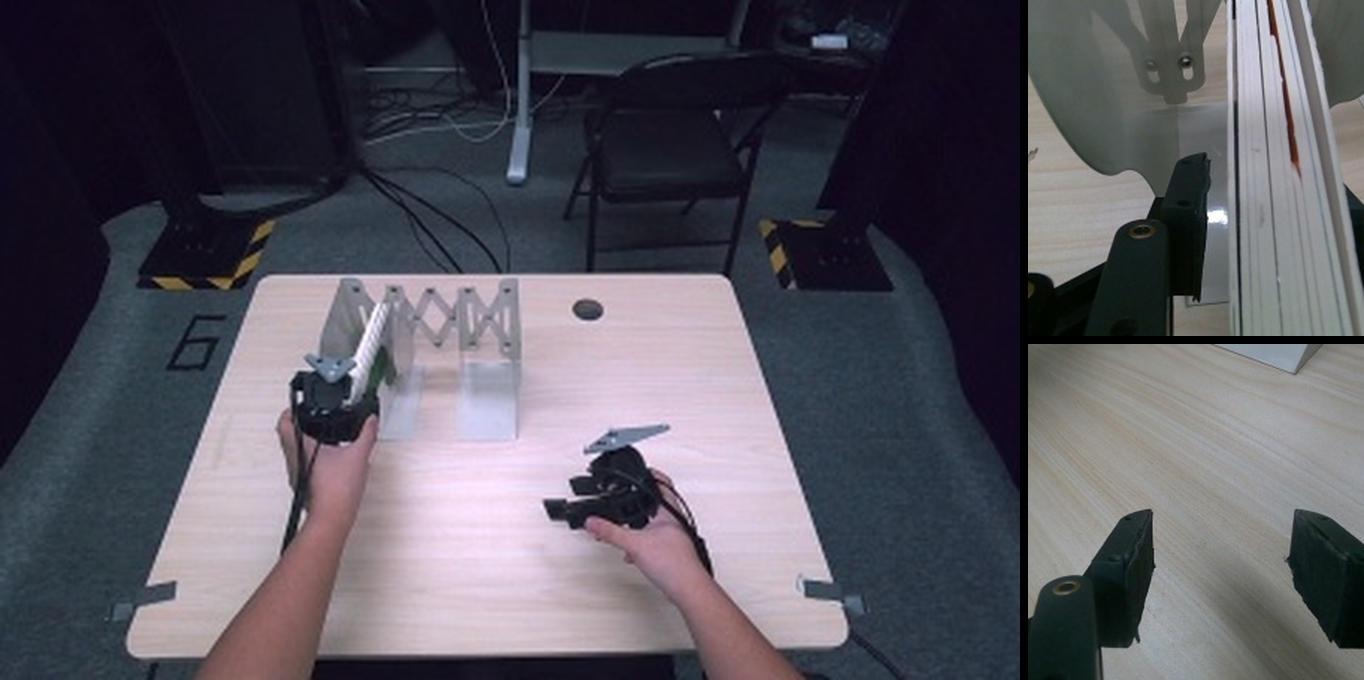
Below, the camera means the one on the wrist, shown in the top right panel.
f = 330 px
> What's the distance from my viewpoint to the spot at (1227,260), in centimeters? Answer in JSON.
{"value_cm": 17.2}
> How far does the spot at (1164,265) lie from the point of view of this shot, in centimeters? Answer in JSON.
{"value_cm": 6.3}
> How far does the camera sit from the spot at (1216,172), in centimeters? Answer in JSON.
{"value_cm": 20.3}
